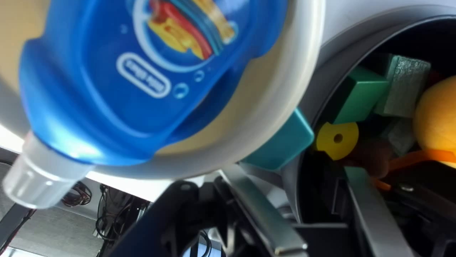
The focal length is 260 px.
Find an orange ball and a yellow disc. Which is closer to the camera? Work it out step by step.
Orange ball: at (434, 120), depth ≈ 16.2 cm
Yellow disc: at (336, 141), depth ≈ 19.4 cm
Depths: 16.2 < 19.4
Answer: orange ball
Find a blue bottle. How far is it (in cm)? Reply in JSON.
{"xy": [133, 63], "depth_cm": 7.7}
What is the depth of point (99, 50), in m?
0.07
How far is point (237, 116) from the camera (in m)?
0.12
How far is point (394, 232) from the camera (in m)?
0.08
